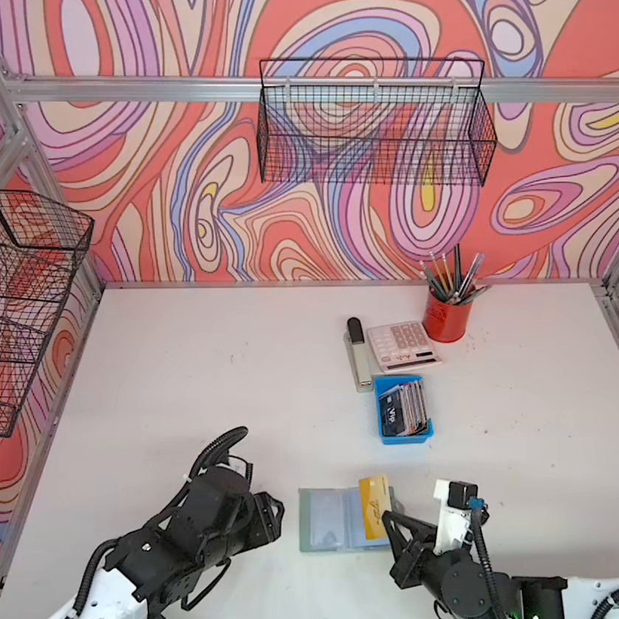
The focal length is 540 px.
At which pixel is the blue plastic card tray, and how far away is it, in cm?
(383, 384), 103.0 cm
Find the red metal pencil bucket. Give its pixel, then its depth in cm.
(447, 322), 110.7 cm
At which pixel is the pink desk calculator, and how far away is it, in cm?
(402, 346), 110.4 cm
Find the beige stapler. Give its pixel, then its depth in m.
(356, 333), 1.083 m
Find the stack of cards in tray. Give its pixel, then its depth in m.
(404, 414), 0.973 m
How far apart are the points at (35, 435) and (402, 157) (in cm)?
88.2
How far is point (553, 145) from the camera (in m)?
1.042
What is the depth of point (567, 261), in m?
1.263
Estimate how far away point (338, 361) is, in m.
1.105
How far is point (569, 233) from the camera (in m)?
1.194
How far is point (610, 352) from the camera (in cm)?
113.4
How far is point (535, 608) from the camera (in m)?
0.607
